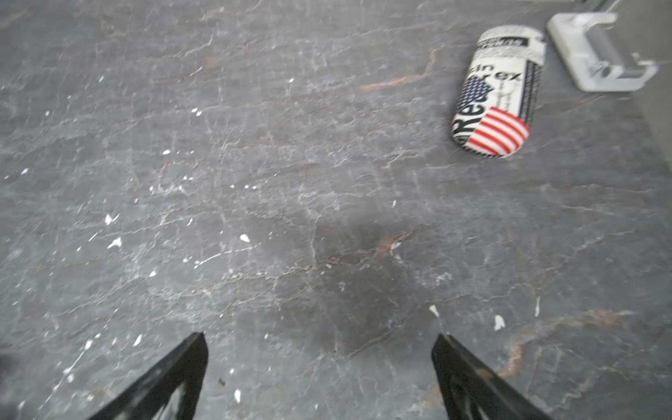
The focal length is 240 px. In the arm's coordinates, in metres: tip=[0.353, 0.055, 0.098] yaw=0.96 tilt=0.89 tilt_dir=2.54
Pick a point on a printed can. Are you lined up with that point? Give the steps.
Printed can: at (498, 90)
Going straight down, the gripper lands at: (325, 336)
Gap right in the picture ~ 0.158 m
Gap up in the picture ~ 0.193 m
Picture right, in the arm's axes = (cos(yaw), sin(yaw)) = (cos(0.96), sin(0.96)) = (0.574, 0.819)
Picture up, in the arm's axes = (-sin(yaw), cos(yaw)) = (-0.819, 0.574)
Move = gap right * picture right + gap up * picture up = 0.158 * (0.574, 0.819) + 0.193 * (-0.819, 0.574) = (-0.067, 0.240) m
New position = tip + move = (0.353, 0.055) + (-0.067, 0.240) = (0.286, 0.295) m
Length of the move = sqrt((-0.067)**2 + 0.240**2) = 0.249 m
Lined up (within 0.02 m)? 0.249 >= 0.02, so no
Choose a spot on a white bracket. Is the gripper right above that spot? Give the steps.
White bracket: at (600, 50)
Going straight down, the gripper lands at: (325, 336)
Gap right in the picture ~ 0.290 m
Gap up in the picture ~ 0.258 m
Picture right, in the arm's axes = (cos(yaw), sin(yaw)) = (cos(0.96), sin(0.96)) = (0.574, 0.819)
Picture up, in the arm's axes = (-sin(yaw), cos(yaw)) = (-0.819, 0.574)
Move = gap right * picture right + gap up * picture up = 0.290 * (0.574, 0.819) + 0.258 * (-0.819, 0.574) = (-0.045, 0.386) m
New position = tip + move = (0.353, 0.055) + (-0.045, 0.386) = (0.308, 0.441) m
Length of the move = sqrt((-0.045)**2 + 0.386**2) = 0.389 m
Lined up (within 0.02 m)? 0.389 >= 0.02, so no
